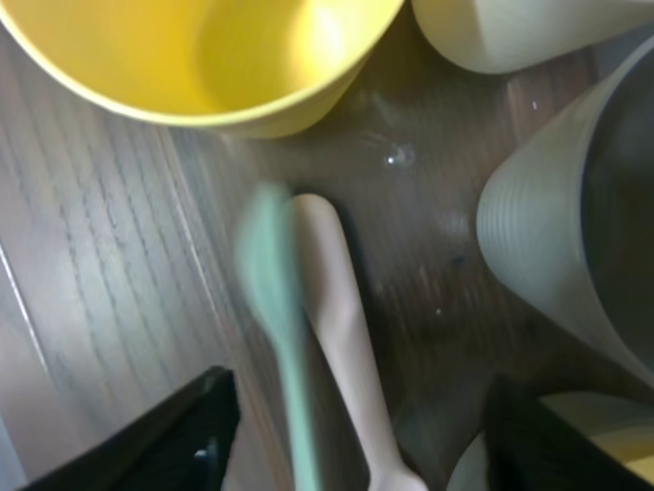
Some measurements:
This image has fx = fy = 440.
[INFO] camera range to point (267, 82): 16 cm
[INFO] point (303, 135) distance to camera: 16 cm
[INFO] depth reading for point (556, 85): 16 cm
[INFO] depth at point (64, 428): 17 cm
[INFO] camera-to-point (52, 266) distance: 17 cm
